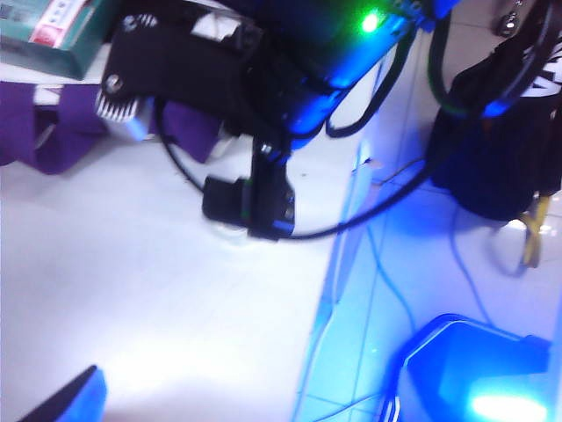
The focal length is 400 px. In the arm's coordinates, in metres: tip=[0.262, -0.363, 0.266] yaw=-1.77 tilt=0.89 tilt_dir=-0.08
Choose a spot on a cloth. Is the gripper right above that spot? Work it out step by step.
Cloth: at (44, 132)
Spot straight below the gripper: (333, 371)
Offset right in the image ~ -0.235 m
Offset up in the image ~ 0.191 m
Image right, in the arm's axes = (cos(yaw), sin(yaw)) = (cos(-1.77), sin(-1.77)) = (-0.198, -0.980)
Image up, in the arm's axes = (-sin(yaw), cos(yaw)) = (0.980, -0.198)
Move = offset right * image right + offset up * image up = -0.235 * (-0.198, -0.980) + 0.191 * (0.980, -0.198) = (0.234, 0.192) m
Goal = tip + move = (0.262, -0.363) + (0.234, 0.192) = (0.496, -0.171) m
Distance to move = sqrt(0.234**2 + 0.192**2) = 0.303 m
Lined up (within 0.02 m)? 0.303 >= 0.02, so no
